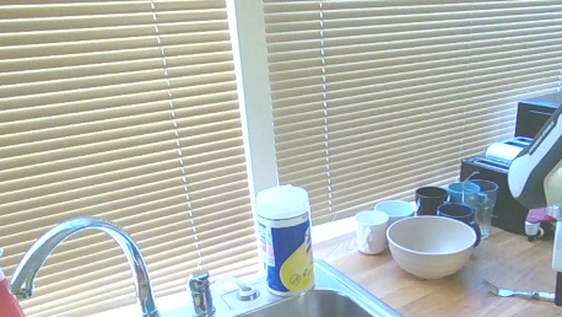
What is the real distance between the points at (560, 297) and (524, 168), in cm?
30.5
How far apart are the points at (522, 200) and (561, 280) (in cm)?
21.6
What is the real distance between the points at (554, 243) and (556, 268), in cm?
4.4
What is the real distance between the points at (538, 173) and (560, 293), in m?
0.302
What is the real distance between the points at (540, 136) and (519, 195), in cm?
11.0
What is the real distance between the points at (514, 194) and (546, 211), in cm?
14.6
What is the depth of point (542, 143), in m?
0.685
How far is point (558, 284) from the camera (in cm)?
88.5
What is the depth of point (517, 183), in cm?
76.2
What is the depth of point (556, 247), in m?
0.824
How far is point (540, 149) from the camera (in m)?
0.692
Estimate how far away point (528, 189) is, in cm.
74.4
